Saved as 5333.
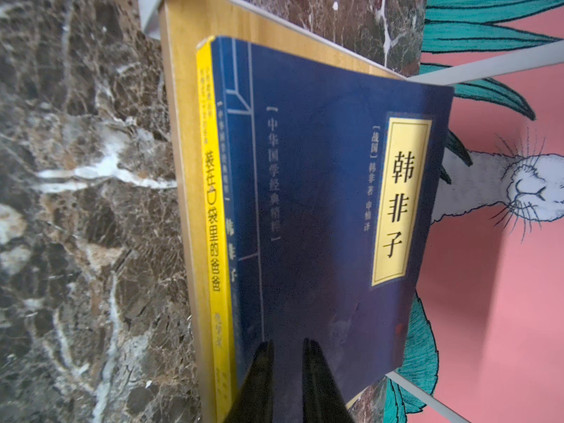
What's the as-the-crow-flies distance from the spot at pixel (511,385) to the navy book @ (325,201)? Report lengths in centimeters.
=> 37.3 cm.
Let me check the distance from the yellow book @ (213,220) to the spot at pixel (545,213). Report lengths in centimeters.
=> 33.8 cm.
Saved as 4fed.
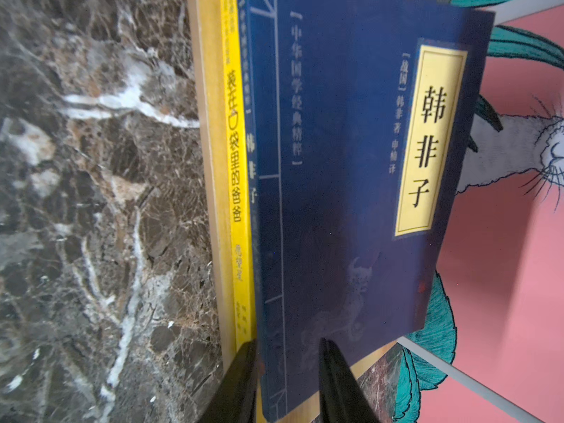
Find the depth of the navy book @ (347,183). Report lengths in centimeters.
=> 11.4 cm.
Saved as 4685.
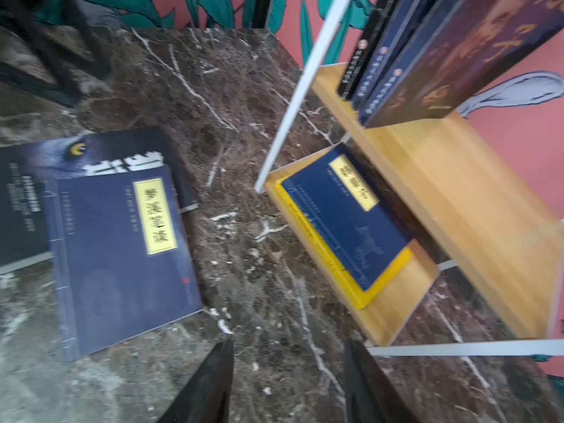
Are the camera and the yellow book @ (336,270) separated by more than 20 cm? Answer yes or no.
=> Yes.
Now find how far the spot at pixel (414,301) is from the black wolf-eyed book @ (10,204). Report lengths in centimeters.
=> 53.3 cm.
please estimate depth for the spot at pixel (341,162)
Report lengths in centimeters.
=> 37.8 cm.
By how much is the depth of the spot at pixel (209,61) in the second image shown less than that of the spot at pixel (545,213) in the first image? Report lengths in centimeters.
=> 14.4 cm.
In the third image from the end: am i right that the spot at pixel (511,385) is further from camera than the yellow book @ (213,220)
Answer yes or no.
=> Yes.
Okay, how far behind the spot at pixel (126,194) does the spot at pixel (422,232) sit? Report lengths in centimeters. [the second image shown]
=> 3.0 cm.
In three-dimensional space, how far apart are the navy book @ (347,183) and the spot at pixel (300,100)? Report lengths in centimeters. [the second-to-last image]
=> 4.3 cm.
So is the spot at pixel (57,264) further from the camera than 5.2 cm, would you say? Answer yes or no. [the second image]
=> Yes.
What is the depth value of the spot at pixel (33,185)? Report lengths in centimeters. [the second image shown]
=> 10.2 cm.
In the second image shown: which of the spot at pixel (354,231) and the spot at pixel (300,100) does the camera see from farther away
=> The spot at pixel (354,231).
